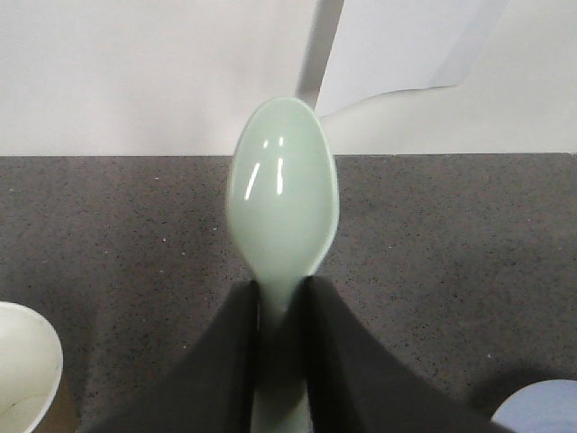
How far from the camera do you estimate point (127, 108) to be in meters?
0.443

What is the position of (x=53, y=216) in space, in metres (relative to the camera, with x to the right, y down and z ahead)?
(-0.219, 0.021, 0.425)

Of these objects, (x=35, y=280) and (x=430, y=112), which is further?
(x=430, y=112)

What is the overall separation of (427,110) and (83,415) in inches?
17.72

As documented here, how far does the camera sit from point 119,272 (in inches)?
15.80

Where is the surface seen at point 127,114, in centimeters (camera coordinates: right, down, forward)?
(-15.7, -8.2, 44.8)

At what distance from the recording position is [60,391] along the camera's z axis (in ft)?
0.768

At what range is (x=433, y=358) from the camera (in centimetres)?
40.0

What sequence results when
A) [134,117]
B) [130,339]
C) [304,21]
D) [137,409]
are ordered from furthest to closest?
[134,117] > [304,21] > [130,339] > [137,409]

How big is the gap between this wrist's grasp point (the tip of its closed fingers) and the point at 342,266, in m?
0.334

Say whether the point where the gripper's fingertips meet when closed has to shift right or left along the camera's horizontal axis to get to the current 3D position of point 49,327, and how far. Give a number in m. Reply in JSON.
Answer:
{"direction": "left", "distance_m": 0.127}

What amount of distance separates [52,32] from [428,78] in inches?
14.08

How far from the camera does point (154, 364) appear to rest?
1.169 feet

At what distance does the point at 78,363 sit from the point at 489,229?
438mm

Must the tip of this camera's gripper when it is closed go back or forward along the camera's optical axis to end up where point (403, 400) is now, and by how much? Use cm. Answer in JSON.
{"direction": "back", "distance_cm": 5.4}

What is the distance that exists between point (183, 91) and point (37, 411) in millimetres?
295

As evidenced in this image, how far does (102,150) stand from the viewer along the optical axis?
0.477 metres

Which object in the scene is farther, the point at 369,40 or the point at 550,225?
the point at 550,225

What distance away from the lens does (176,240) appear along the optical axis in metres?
0.433

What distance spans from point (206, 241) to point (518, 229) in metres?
0.359

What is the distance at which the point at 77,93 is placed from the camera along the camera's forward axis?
420mm

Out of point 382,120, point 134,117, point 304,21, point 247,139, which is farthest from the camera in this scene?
point 382,120

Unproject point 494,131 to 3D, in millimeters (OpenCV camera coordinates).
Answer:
(267, -81, 565)

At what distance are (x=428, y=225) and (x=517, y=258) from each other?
0.099 meters

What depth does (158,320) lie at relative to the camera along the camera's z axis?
380 mm

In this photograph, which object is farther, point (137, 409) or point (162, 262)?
point (162, 262)

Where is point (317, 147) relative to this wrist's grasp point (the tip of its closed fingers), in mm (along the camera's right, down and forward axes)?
(10, -44, 11)
